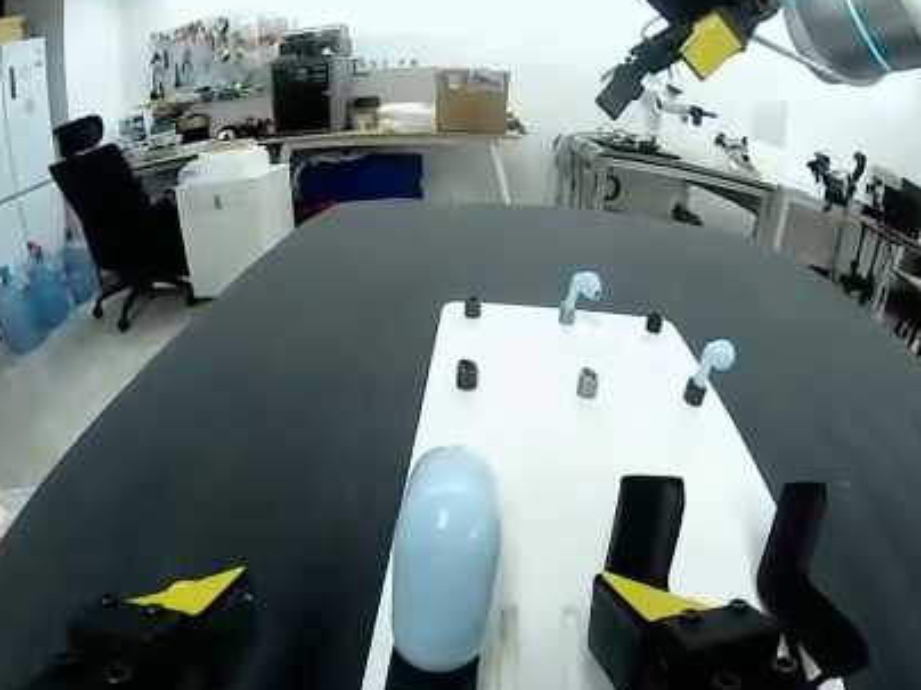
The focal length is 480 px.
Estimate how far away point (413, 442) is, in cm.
21.7
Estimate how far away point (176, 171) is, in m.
2.708
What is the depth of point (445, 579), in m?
0.095
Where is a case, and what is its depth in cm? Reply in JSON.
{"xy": [445, 556], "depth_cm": 9.6}
